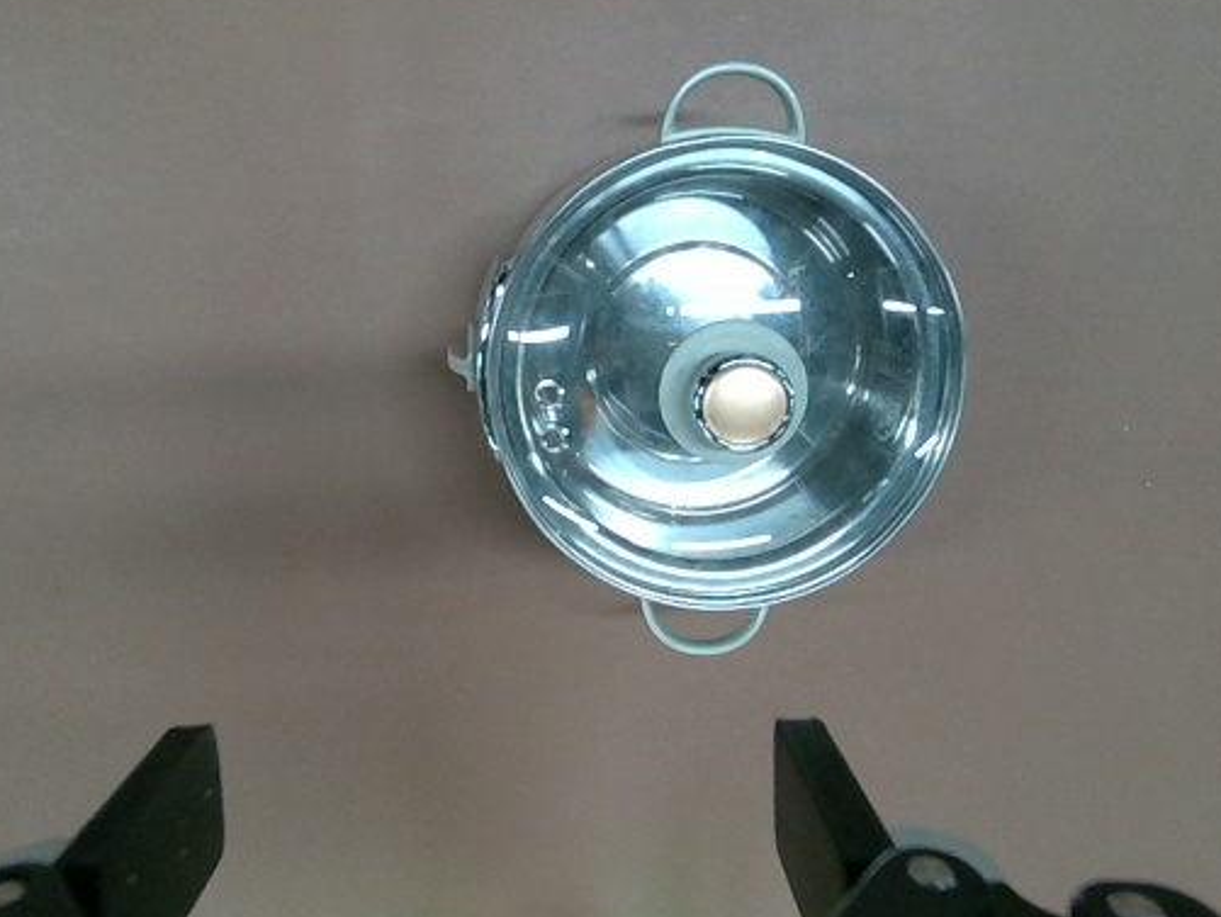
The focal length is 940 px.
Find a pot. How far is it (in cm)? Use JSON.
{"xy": [721, 400], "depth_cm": 42.0}
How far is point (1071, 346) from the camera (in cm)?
59.9
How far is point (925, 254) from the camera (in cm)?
46.6
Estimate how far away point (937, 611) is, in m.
0.634
